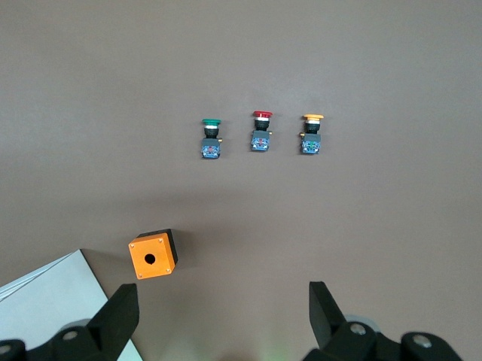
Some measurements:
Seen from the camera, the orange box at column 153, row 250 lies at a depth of 0.58 metres.
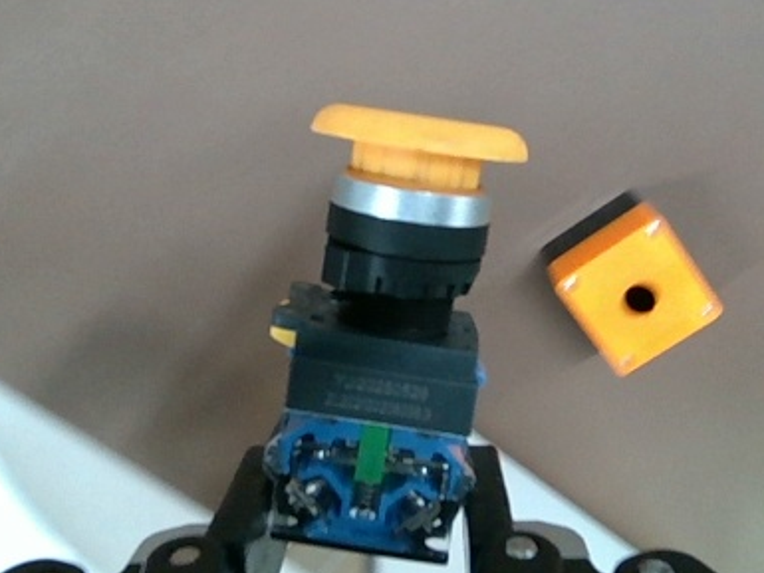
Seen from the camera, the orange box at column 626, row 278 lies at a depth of 0.46 metres.
